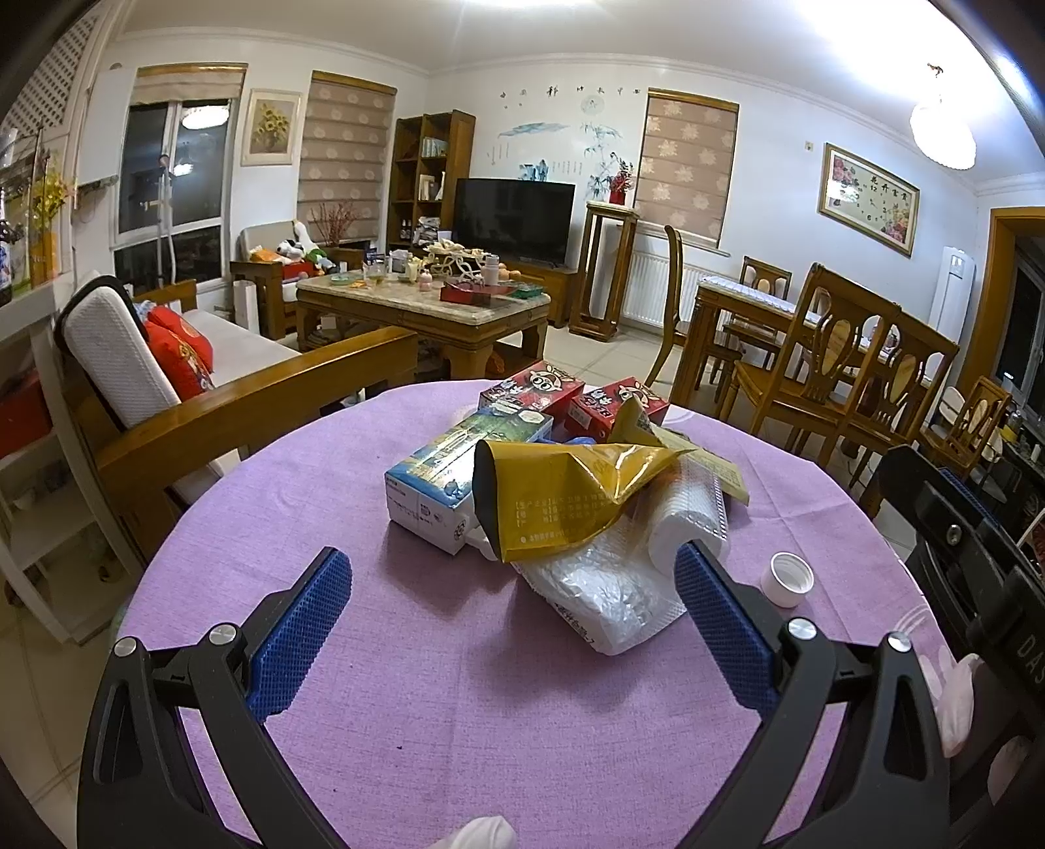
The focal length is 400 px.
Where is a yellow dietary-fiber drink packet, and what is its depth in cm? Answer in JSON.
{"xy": [542, 499], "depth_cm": 18.4}
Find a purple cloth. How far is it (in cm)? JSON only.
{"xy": [451, 700], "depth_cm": 13.9}
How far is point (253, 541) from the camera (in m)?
0.18
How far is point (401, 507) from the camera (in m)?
0.21
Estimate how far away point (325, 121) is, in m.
2.58
